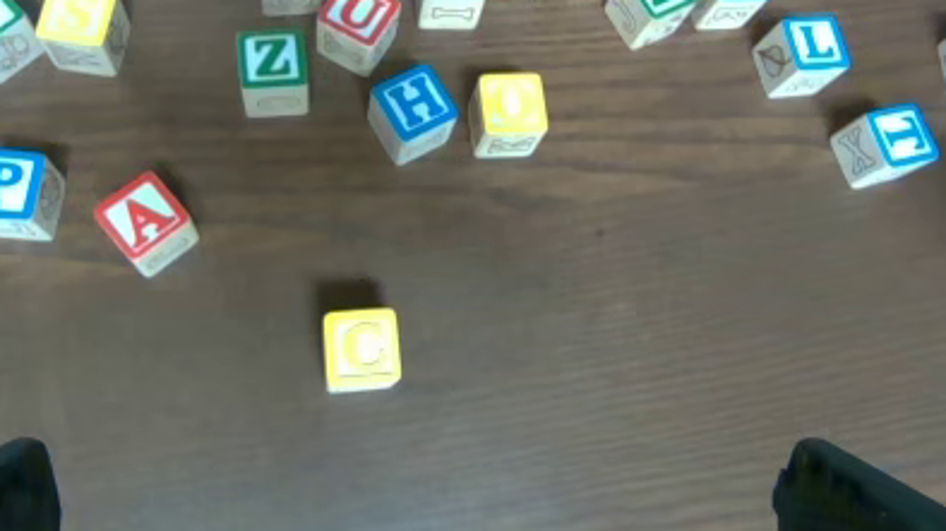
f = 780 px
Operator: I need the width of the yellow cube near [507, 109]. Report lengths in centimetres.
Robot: approximately 3 cm
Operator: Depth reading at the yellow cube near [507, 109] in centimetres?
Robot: approximately 36 cm
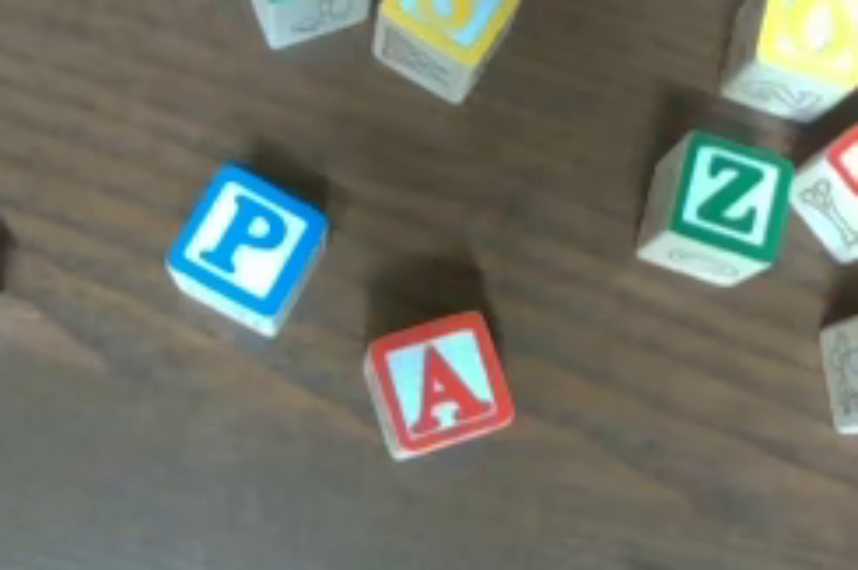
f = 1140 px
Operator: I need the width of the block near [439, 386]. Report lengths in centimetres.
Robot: approximately 3 cm
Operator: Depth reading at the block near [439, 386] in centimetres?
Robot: approximately 28 cm
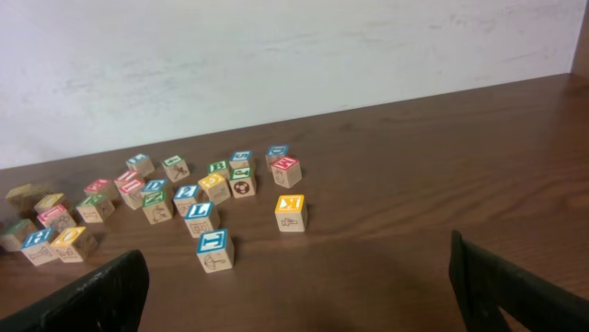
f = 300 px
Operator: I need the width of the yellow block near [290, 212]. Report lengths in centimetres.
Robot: approximately 3 cm
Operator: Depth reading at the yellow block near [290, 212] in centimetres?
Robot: approximately 33 cm
